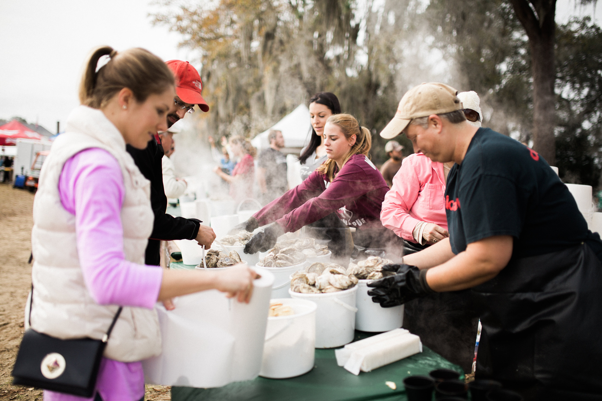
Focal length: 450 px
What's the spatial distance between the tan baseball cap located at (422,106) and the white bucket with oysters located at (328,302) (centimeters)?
about 75.7 centimeters

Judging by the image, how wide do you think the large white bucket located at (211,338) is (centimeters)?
about 28.7 centimeters

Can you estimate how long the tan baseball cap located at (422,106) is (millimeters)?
about 291 millimeters

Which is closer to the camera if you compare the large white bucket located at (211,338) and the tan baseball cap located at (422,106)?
the large white bucket

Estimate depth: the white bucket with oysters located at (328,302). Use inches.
about 63.0 inches

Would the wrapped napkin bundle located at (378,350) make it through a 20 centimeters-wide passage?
yes

